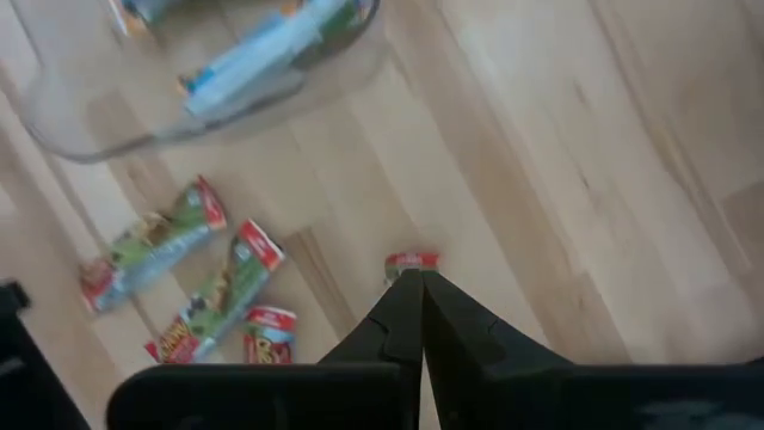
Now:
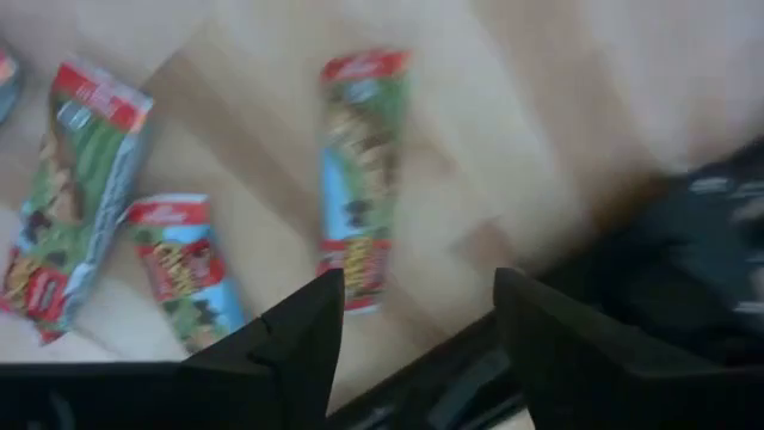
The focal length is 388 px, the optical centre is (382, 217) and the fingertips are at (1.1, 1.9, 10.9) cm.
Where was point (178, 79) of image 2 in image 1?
[303, 243]
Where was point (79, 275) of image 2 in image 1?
[205, 345]
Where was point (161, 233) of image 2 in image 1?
[263, 331]
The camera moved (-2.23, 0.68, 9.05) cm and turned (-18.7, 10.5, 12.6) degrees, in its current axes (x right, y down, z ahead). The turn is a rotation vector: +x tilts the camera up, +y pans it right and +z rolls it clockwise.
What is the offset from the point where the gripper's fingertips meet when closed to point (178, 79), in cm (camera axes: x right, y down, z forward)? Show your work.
Same point in image 1: (303, 243)
Lens distortion: small
Corrected for the turn = (303, 243) rotated by (18.7, -10.5, -12.6) degrees = (216, 139)
Parallax in y = 139 - 79 = 60 px
Pixels from centre = 139 - 217 = -78 px
Depth = (focal length × move down - pixels from centre × move ahead) / parallax = (388 × 0.68 - (-78) × 9.05) / 60 = (263.84 - (-705.9)) / 60 = 969.74 / 60 = 16.2 cm
Right of the camera = (x - centre x) × depth / focal length = (178 - 382) × 16.2 / 388 = -8.5 cm
Down from the camera = (y - centre y) × depth / focal length = (79 - 217) × 16.2 / 388 = -5.8 cm
Offset = (right, down, depth) - fingertips = (-8.5, -5.8, 16.2) - (1.1, 1.9, 10.9) = (-9.6, -7.7, 5.3) cm
Between the fingers? no
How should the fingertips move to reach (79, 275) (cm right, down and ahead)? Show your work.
Same point in image 1: (205, 345)
Lens distortion: small
Corrected for the turn = (205, 345) rotated by (18.7, -10.5, -12.6) degrees = (148, 264)
Parallax in x = 148 - 79 = 69 px
Pixels from centre = 148 - 382 = -234 px
Depth = (focal length × move right - pixels from centre × move ahead) / parallax = (388 × (-2.23) - (-234) × 9.05) / 69 = (-865.24 - (-2117.7)) / 69 = 1252.46 / 69 = 18.2 cm
Right of the camera ≈ -14.4 cm
Down from the camera ≈ 2.8 cm
Offset = (right, down, depth) - fingertips = (-14.4, 2.8, 18.2) - (1.1, 1.9, 10.9) = (-15.5, 0.9, 7.3) cm
Between the fingers? no
